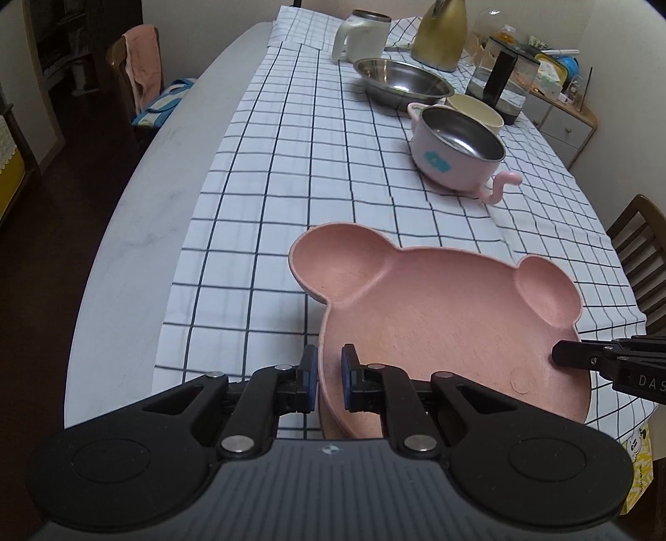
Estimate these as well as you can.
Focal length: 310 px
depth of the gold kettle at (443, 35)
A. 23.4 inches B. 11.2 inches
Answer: A
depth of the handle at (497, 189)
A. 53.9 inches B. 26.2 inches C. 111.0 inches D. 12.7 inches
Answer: D
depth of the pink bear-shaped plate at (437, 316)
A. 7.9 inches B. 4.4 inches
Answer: A
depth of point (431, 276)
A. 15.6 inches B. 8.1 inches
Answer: B
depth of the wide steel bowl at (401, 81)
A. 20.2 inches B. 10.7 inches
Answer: A
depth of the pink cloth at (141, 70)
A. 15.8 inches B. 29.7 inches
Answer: B
